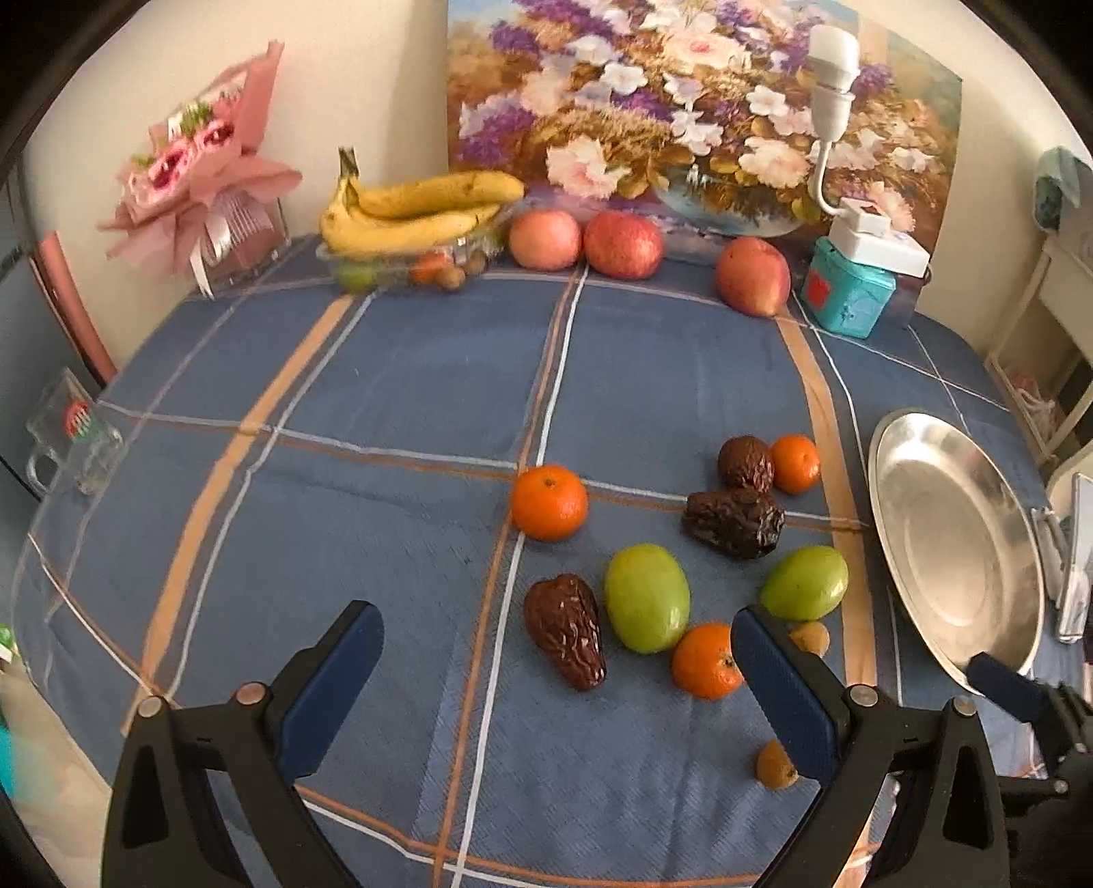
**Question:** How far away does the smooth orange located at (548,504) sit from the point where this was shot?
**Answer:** Close to 20.1 centimetres.

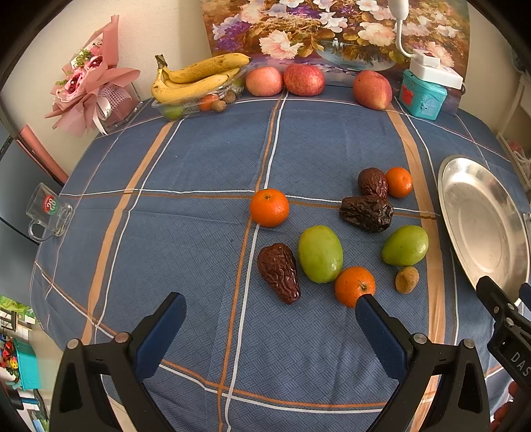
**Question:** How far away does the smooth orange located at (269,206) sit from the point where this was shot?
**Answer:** Close to 19.0 centimetres.

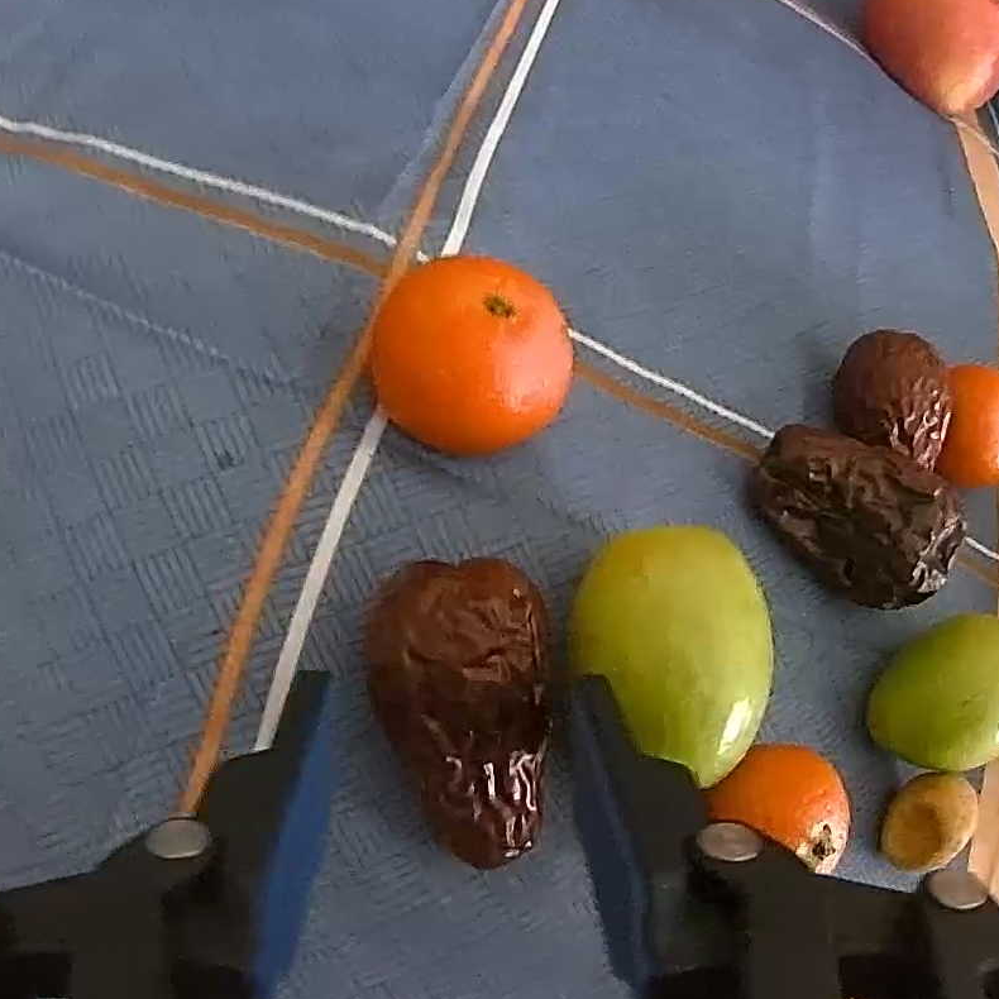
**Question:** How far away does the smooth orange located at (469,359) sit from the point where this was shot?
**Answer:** Close to 13.5 centimetres.

